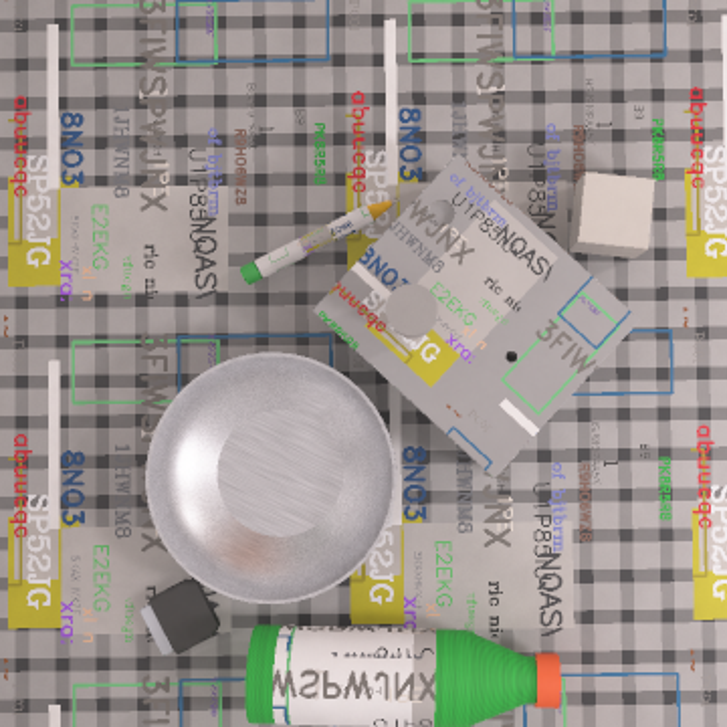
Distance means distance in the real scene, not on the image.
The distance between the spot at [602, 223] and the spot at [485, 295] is 86 millimetres.
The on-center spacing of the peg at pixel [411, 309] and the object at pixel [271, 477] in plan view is 121 millimetres.
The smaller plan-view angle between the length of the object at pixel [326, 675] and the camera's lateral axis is 1°.
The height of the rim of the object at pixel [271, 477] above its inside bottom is 36 millimetres.
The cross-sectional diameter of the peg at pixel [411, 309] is 27 millimetres.
